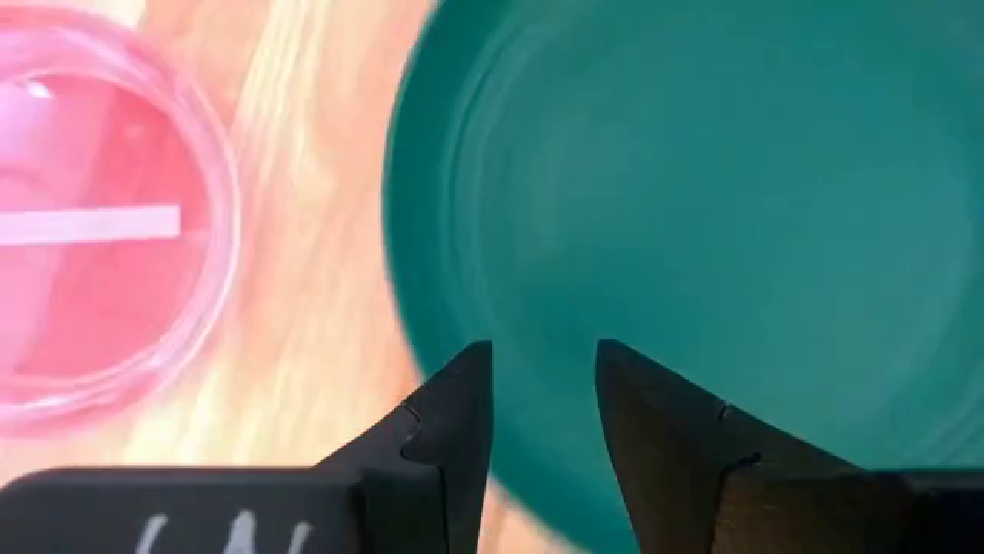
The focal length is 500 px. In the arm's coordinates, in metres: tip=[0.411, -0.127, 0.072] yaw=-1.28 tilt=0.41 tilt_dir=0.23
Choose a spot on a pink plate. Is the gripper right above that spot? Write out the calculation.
Pink plate: at (93, 231)
Going straight down, the gripper lands at: (519, 346)
Error right in the image ≈ -0.162 m
Error up in the image ≈ 0.044 m
Image right, in the arm's axes = (cos(yaw), sin(yaw)) = (cos(-1.28), sin(-1.28)) = (0.287, -0.958)
Image up, in the arm's axes = (-sin(yaw), cos(yaw)) = (0.958, 0.287)
Move = error right × image right + error up × image up = -0.162 × (0.287, -0.958) + 0.044 × (0.958, 0.287) = (-0.004, 0.168) m
Target = tip + move = (0.411, -0.127) + (-0.004, 0.168) = (0.407, 0.041) m
Distance to move = √((-0.004)² + 0.168²) = 0.168 m
Lined up (within 0.02 m)? 0.168 ≥ 0.02, so no
